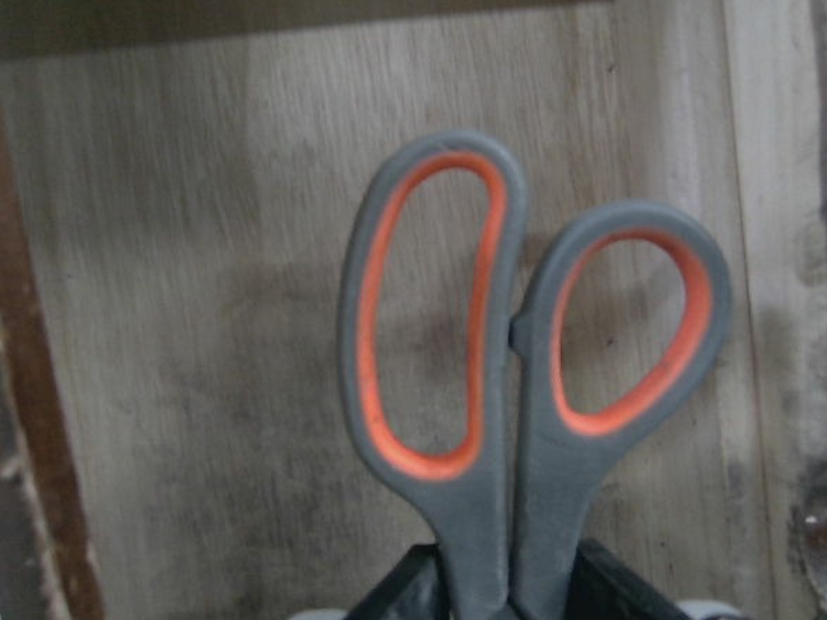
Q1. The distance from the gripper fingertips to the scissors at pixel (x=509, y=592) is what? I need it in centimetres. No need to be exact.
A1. 3

